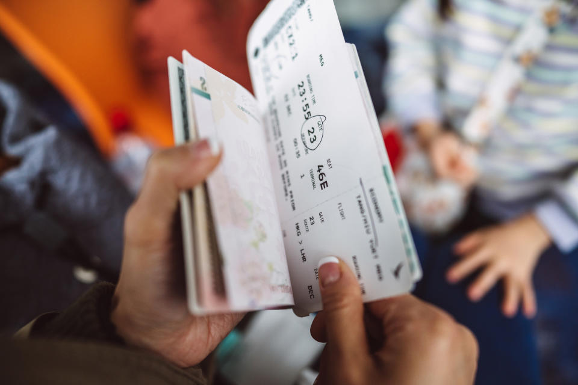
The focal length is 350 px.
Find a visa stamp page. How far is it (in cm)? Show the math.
Pixel: (241, 191)
Edge pixels: (212, 68), (266, 307)
Span in the image = √((266 - 212)² + (307 - 68)²) = 245 px
Actual span ≈ 12.3 cm
Distance = focal length · actual span / span in the image = 350 · 12.3 / 245 = 17.6 cm
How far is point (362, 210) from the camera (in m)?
0.17
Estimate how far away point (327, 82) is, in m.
0.18
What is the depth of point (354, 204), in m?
0.18
